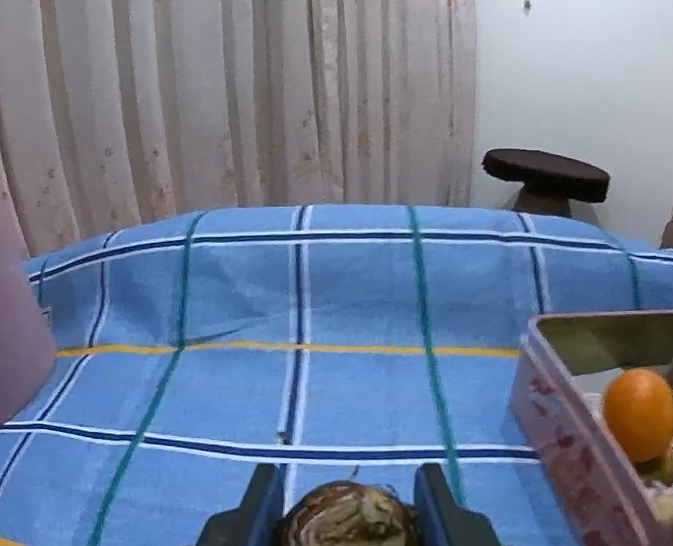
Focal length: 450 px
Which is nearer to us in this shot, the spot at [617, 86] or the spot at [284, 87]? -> the spot at [284, 87]
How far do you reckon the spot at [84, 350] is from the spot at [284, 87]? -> about 109.3 centimetres
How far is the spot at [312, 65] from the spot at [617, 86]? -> about 167.6 centimetres
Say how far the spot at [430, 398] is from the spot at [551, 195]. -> about 187.0 centimetres
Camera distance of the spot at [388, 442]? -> about 19.6 centimetres
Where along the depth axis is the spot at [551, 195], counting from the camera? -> about 180.0 centimetres
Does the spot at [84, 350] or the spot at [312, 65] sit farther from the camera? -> the spot at [312, 65]
